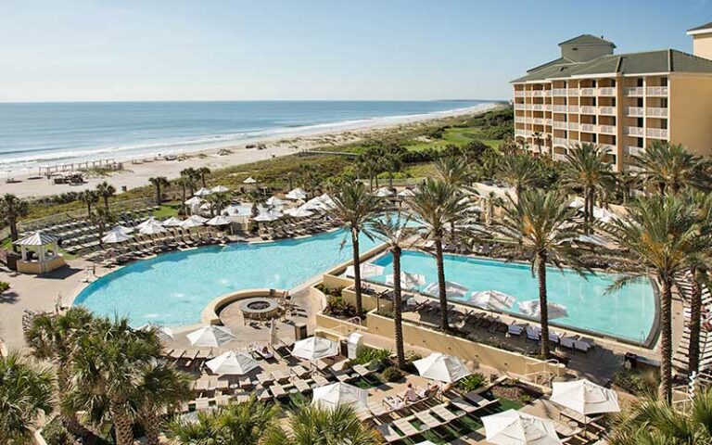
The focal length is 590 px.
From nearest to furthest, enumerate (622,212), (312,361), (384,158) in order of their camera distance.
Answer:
(312,361)
(622,212)
(384,158)

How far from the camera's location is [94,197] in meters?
41.0

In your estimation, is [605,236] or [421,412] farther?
[605,236]

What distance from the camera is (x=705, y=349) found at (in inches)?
763

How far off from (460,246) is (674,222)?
1890 centimetres

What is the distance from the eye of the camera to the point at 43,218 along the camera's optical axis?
1658 inches

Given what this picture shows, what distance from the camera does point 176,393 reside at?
44.0ft

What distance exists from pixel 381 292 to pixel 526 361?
895 cm

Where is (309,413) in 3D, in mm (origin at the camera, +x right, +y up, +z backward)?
(-847, -3465, -10602)

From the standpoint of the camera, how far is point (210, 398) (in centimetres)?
1836

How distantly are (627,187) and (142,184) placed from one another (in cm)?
5509

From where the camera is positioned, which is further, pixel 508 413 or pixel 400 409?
pixel 400 409

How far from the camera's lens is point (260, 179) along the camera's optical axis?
6581cm

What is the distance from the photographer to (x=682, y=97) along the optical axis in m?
41.8

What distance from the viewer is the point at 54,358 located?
52.7 feet

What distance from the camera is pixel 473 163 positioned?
182 ft

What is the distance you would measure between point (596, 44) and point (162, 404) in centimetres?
6645

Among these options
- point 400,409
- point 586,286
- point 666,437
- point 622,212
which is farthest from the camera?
point 622,212

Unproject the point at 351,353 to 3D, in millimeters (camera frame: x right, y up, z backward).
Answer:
(-151, -4746, -21188)

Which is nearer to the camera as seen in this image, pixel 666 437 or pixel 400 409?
pixel 666 437

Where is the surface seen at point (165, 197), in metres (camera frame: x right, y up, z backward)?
(-16.80, 2.17, -51.66)

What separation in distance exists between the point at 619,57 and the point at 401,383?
40.1 meters

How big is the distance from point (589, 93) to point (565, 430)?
40863 mm
